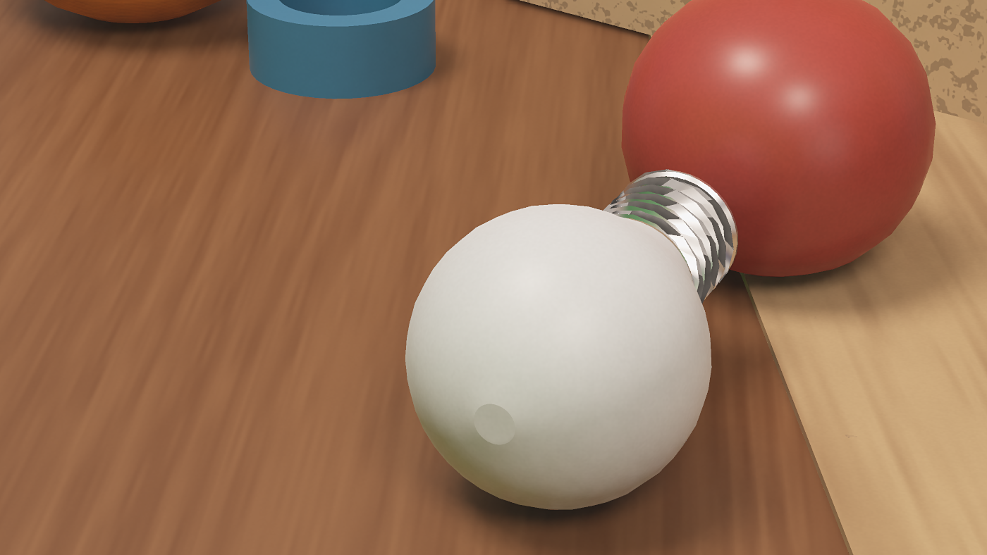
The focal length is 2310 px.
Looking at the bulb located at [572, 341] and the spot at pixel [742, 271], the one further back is the spot at pixel [742, 271].
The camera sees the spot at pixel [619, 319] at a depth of 0.372 m.
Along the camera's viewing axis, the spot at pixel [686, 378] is 0.380 m out.
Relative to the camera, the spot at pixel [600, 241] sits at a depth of 0.379 m.
